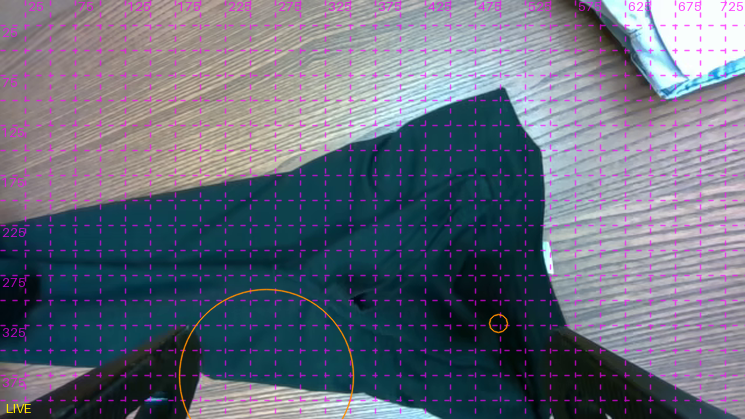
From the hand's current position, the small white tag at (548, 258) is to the right.
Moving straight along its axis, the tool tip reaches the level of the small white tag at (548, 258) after 19 centimetres.
